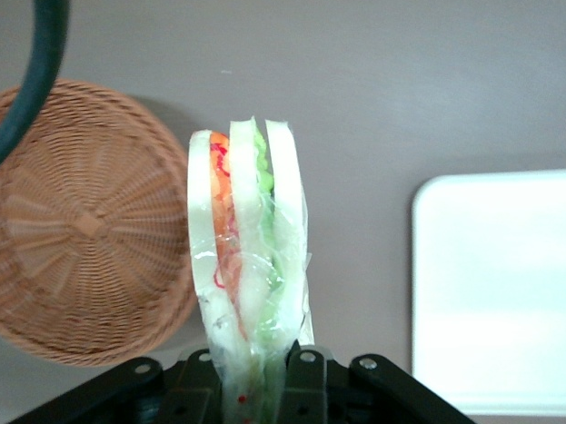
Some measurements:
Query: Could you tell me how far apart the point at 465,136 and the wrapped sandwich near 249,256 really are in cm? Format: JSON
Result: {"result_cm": 31.9}
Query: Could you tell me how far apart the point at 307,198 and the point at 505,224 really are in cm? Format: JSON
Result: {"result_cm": 20.7}
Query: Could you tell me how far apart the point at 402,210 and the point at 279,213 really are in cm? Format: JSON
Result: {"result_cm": 27.7}
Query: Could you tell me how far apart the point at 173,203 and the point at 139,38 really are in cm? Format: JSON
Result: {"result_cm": 17.6}
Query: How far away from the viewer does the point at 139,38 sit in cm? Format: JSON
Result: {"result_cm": 37.1}
